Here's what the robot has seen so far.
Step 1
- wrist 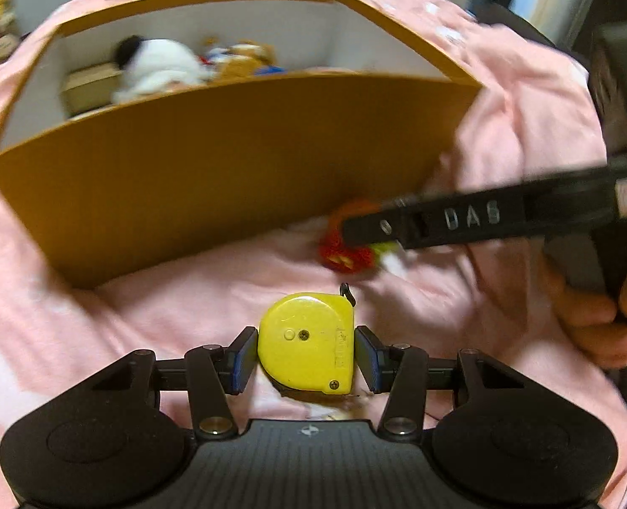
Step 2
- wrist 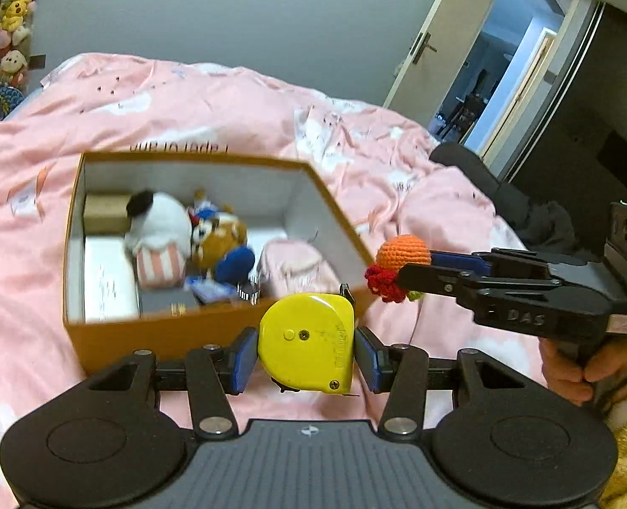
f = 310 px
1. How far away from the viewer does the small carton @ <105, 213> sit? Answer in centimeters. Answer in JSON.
{"value_cm": 28.9}
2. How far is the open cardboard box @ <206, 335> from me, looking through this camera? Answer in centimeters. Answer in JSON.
{"value_cm": 23.6}
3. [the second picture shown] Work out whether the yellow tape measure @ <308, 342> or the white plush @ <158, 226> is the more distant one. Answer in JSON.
{"value": "white plush"}
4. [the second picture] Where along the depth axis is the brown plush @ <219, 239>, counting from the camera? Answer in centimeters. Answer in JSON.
{"value_cm": 32.8}
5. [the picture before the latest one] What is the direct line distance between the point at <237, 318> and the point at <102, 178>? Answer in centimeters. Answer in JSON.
{"value_cm": 10.3}
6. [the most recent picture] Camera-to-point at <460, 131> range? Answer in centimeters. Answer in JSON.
{"value_cm": 395.1}
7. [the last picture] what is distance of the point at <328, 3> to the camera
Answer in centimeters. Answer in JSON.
{"value_cm": 153.2}
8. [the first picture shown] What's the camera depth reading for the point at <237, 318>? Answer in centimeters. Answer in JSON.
{"value_cm": 17.0}
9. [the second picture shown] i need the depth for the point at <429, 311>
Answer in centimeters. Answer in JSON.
{"value_cm": 34.2}
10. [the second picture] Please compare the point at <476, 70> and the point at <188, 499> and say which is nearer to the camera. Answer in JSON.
{"value": "point at <188, 499>"}
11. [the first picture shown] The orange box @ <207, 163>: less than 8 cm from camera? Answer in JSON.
{"value": false}
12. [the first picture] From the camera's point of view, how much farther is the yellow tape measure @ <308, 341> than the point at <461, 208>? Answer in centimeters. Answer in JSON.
{"value_cm": 3.7}
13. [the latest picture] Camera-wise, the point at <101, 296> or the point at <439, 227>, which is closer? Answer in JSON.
{"value": "point at <101, 296>"}
